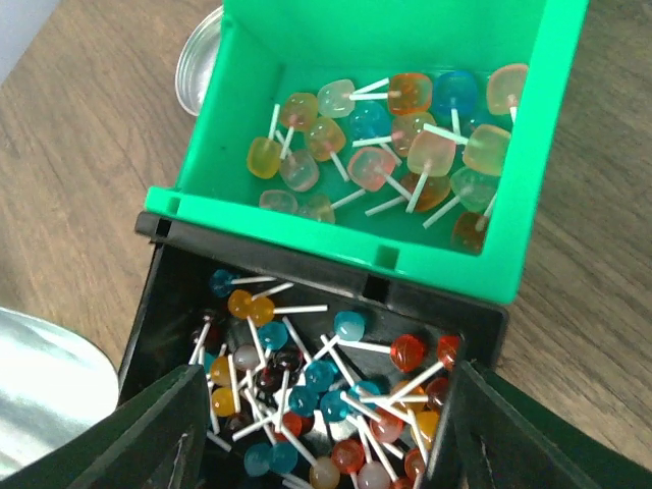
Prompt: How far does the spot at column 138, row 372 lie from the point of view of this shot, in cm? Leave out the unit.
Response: 20.4

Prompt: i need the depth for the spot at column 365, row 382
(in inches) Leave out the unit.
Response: 7.1

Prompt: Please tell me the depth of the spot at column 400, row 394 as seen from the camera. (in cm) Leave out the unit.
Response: 16.4

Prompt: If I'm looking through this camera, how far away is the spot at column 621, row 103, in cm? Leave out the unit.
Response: 16.6

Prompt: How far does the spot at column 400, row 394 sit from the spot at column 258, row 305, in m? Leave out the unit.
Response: 0.086

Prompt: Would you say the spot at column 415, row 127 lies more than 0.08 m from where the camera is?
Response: yes

